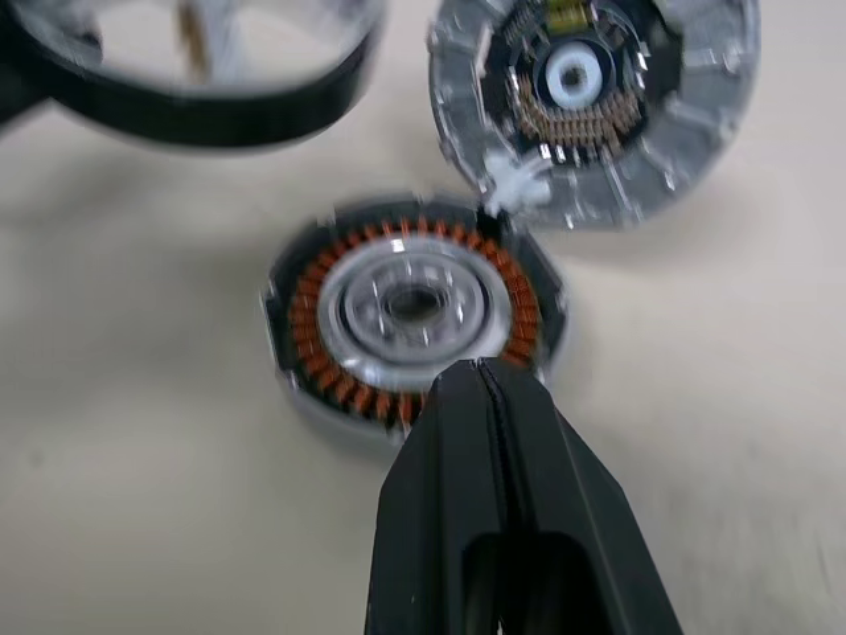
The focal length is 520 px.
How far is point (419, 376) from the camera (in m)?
0.151
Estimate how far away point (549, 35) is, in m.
0.158
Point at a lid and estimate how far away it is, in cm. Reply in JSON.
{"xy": [586, 111], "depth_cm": 16.1}
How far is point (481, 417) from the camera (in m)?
0.073
